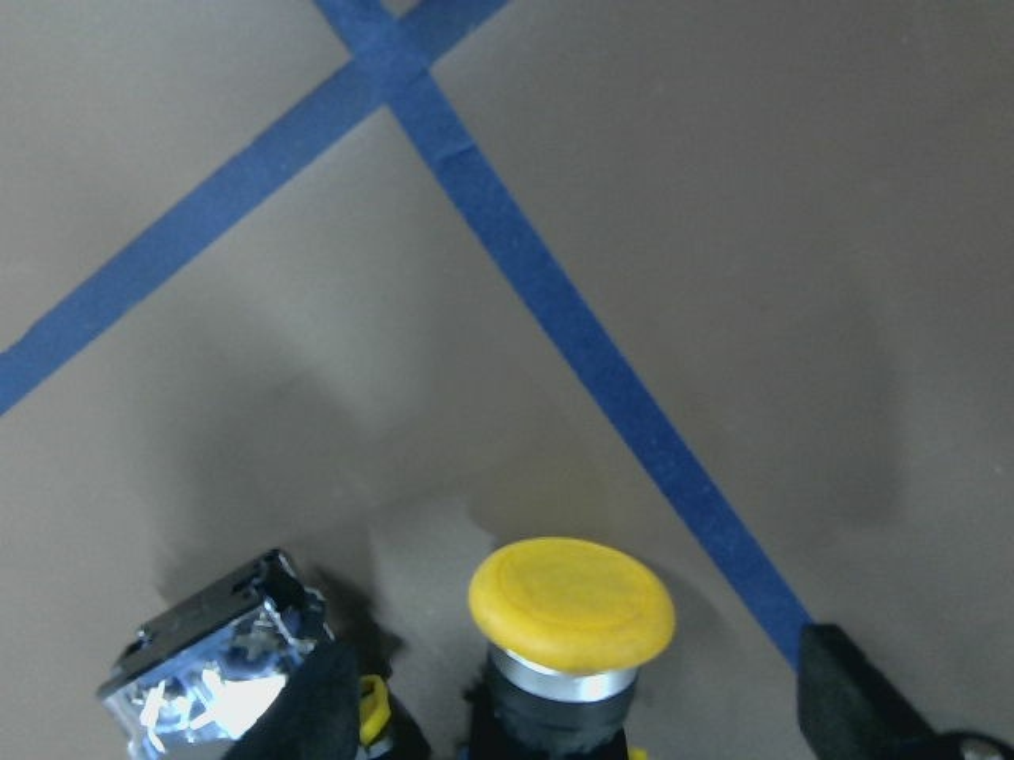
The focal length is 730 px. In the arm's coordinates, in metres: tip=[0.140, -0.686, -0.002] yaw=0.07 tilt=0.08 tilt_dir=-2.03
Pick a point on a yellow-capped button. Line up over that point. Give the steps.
Yellow-capped button: pixel (572, 602)
Where the gripper would land: (568, 646)
Offset right in the image ≈ 0.000 m
Offset up in the image ≈ 0.021 m
Image right, in the arm's axes = (cos(yaw), sin(yaw)) = (cos(0.07), sin(0.07)) = (0.998, 0.070)
Image up, in the arm's axes = (-sin(yaw), cos(yaw)) = (-0.070, 0.998)
Move = offset right × image right + offset up × image up = 0.000 × (0.998, 0.070) + 0.021 × (-0.070, 0.998) = (-0.001, 0.021) m
Goal = tip + move = (0.140, -0.686) + (-0.001, 0.021) = (0.139, -0.665) m
Distance to move = √((-0.001)² + 0.021²) = 0.021 m
Lined up before the move (within 0.02 m)? 0.021 ≥ 0.02, so no
